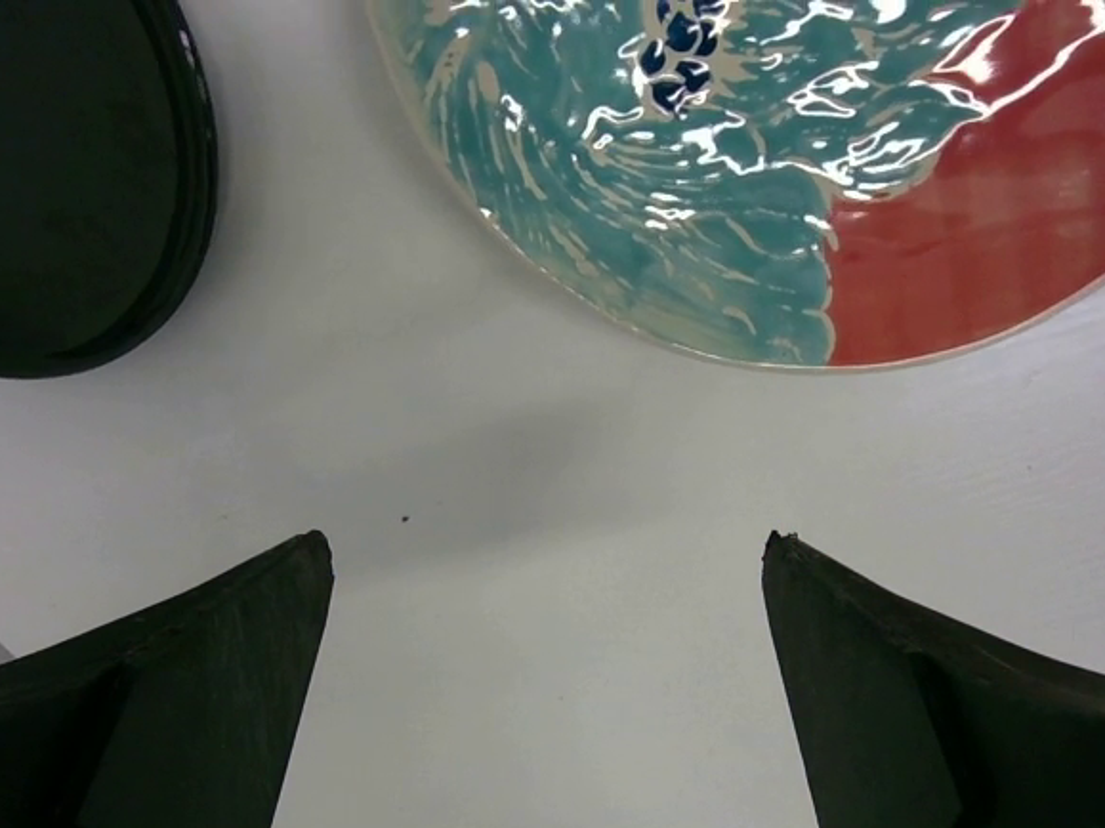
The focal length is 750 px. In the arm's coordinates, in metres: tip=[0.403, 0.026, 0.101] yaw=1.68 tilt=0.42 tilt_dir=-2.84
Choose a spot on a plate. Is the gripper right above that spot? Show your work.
Plate: at (771, 182)
Where the gripper would land: (579, 390)
Offset right in the picture ≈ 0.050 m
Offset up in the picture ≈ 0.062 m
Picture right, in the arm's axes = (cos(yaw), sin(yaw)) = (cos(1.68), sin(1.68)) = (-0.109, 0.994)
Picture up, in the arm's axes = (-sin(yaw), cos(yaw)) = (-0.994, -0.109)
Move = offset right × picture right + offset up × picture up = 0.050 × (-0.109, 0.994) + 0.062 × (-0.994, -0.109) = (-0.067, 0.043) m
New position = tip + move = (0.403, 0.026) + (-0.067, 0.043) = (0.336, 0.069) m
Length of the move = √((-0.067)² + 0.043²) = 0.080 m
Lined up (within 0.02 m)? 0.080 ≥ 0.02, so no
